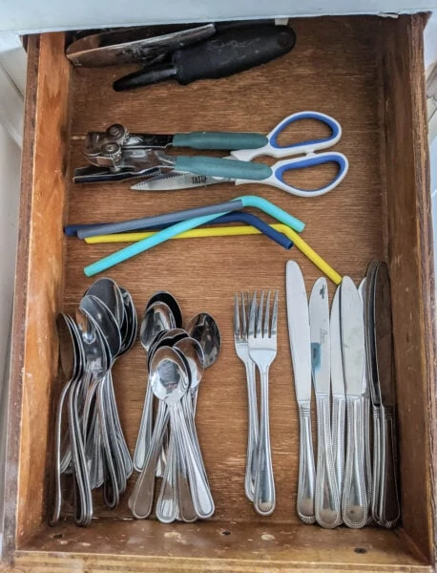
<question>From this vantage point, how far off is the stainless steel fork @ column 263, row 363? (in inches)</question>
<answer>approx. 31.6 inches</answer>
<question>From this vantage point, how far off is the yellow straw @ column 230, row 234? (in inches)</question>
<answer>approx. 32.9 inches</answer>
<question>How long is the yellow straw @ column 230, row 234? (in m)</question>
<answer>approx. 0.232 metres</answer>
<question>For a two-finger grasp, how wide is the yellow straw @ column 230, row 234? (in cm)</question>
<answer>approx. 0.9 centimetres</answer>
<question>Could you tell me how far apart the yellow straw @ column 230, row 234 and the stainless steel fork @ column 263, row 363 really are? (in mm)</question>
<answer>approx. 123 millimetres</answer>
